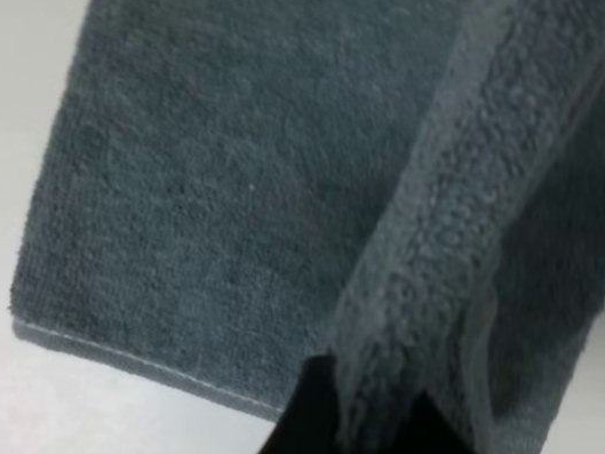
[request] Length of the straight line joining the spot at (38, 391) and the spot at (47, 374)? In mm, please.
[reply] About 7 mm, straight-line.
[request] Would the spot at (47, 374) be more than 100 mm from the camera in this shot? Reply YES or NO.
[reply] YES
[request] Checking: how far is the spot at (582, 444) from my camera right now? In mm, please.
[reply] Estimated at 232 mm.
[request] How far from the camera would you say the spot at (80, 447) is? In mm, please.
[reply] I'd estimate 243 mm.
